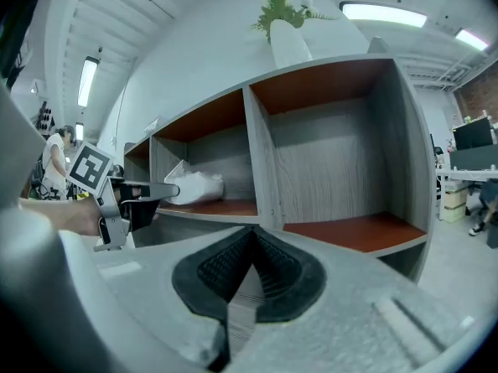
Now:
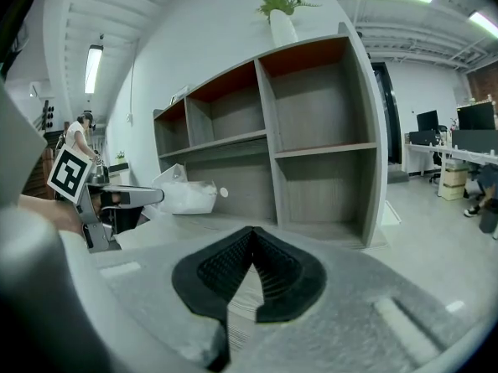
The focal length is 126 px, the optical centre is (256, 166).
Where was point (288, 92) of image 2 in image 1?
[293, 137]
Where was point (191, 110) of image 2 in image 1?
[158, 153]
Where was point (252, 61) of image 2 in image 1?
[240, 89]
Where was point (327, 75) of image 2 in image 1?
[348, 113]
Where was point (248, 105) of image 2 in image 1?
[235, 151]
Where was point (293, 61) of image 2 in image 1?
[304, 92]
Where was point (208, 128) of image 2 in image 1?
hidden
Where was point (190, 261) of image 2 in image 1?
on the gripper
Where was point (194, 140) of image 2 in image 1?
hidden
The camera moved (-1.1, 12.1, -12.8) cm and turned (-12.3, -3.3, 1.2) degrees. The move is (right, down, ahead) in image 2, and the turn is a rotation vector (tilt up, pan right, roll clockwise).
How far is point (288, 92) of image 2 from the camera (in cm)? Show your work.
Match in image 1: (293, 137)
Lens distortion: too large to triangulate
Depth ≈ 38.5 cm
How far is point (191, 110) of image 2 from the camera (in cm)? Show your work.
Match in image 1: (158, 153)
Lens distortion: too large to triangulate
Depth ≈ 44.2 cm
